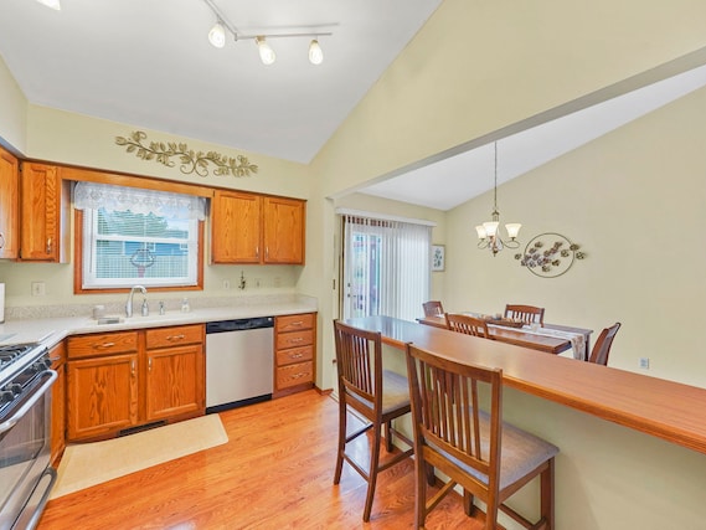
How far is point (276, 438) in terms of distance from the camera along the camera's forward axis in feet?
7.91

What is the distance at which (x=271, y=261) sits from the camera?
3358mm

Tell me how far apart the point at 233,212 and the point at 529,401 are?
293 cm

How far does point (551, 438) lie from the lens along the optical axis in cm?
139

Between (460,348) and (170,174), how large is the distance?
9.46 ft

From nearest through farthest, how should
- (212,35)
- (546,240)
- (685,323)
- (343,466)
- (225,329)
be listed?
(212,35) < (343,466) < (225,329) < (685,323) < (546,240)

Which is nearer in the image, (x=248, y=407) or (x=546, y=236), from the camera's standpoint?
(x=248, y=407)

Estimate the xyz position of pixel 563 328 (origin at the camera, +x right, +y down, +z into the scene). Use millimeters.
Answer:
(2300, 694, 3364)

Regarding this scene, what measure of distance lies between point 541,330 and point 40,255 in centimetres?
450

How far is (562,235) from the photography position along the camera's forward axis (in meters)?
4.29

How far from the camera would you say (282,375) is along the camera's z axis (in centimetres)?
313

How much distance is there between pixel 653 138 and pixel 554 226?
4.43 feet

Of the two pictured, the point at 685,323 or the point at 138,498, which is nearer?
the point at 138,498

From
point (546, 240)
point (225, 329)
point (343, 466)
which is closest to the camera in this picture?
point (343, 466)

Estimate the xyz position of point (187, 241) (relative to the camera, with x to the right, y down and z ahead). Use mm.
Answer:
(-1768, -250, 3192)

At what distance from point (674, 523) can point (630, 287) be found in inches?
139

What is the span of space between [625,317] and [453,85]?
146 inches

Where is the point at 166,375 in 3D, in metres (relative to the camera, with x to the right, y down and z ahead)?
(-1.58, 0.94, 2.53)

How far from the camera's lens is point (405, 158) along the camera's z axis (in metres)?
2.25

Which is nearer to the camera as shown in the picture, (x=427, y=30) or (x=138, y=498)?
(x=138, y=498)

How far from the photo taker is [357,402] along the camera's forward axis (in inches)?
71.3

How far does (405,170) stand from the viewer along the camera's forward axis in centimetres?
234

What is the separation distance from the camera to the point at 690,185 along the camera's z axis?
3306 millimetres
